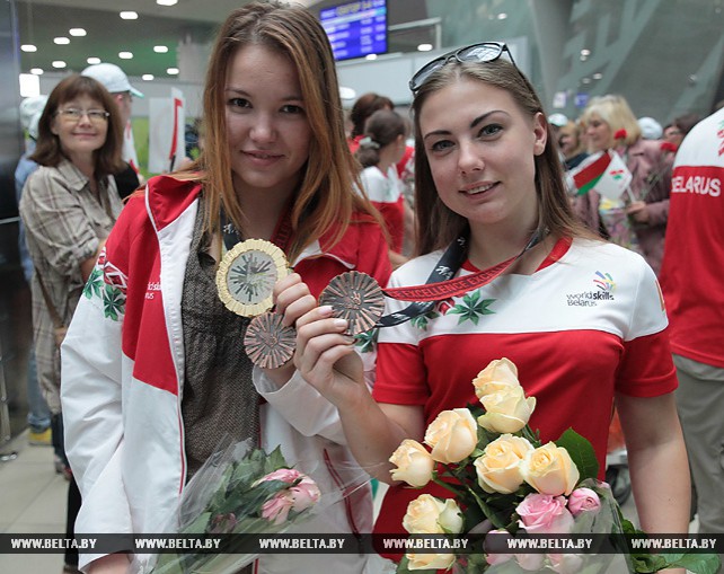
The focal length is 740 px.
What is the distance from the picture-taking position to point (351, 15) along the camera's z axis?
1046 centimetres

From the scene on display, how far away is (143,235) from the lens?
4.46 ft

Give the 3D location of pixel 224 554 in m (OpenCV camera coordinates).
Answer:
(-0.19, 0.38, 1.04)

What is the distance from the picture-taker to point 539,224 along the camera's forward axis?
1.40 metres

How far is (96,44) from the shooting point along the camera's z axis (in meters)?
4.38

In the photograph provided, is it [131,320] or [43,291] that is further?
[43,291]

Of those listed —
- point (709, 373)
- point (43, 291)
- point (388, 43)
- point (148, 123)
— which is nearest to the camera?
point (709, 373)

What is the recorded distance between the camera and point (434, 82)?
1.34 meters

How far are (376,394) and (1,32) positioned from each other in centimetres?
398

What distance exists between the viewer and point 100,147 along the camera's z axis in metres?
3.23

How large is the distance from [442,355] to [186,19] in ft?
11.3

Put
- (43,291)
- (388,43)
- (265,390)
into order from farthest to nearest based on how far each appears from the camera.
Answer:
(388,43) > (43,291) > (265,390)

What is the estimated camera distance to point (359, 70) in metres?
12.1

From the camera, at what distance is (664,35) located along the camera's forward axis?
404 inches

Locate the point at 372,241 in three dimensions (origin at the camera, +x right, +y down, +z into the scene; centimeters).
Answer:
(2, -9, 147)

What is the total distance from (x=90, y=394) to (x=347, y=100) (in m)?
6.61

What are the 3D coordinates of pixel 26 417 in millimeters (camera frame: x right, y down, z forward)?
(-2294, 895, 5039)

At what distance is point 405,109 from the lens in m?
10.4

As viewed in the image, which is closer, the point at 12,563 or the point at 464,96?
the point at 464,96

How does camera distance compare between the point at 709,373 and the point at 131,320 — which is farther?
the point at 709,373

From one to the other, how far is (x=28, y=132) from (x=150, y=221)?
3471 millimetres

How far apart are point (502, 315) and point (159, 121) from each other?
2.91 m

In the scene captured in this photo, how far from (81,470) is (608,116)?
184 inches
